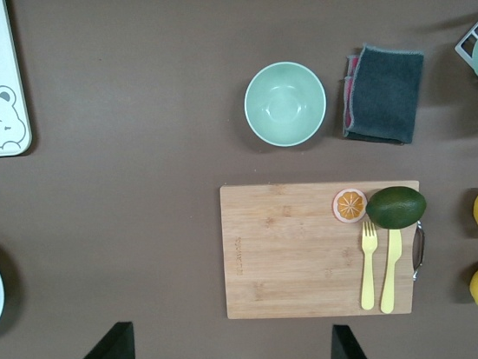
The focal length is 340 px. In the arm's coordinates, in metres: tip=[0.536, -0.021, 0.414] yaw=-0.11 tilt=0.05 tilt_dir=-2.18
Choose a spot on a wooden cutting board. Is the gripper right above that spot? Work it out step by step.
Wooden cutting board: pixel (299, 253)
Spot straight below the gripper: (255, 206)
Error right in the image ≈ 0.074 m
Error up in the image ≈ -0.081 m
Image right, in the arm's axes = (cos(yaw), sin(yaw)) = (cos(-0.11), sin(-0.11)) = (0.994, -0.110)
Image up, in the arm's axes = (-sin(yaw), cos(yaw)) = (0.110, 0.994)
Move = error right * image right + error up * image up = 0.074 * (0.994, -0.110) + (-0.081) * (0.110, 0.994) = (0.065, -0.089) m
Target = tip + move = (0.536, -0.021) + (0.065, -0.089) = (0.601, -0.110) m
Length of the move = sqrt(0.065^2 + (-0.089)^2) = 0.110 m
Lined up (within 0.02 m)? 0.110 >= 0.02, so no
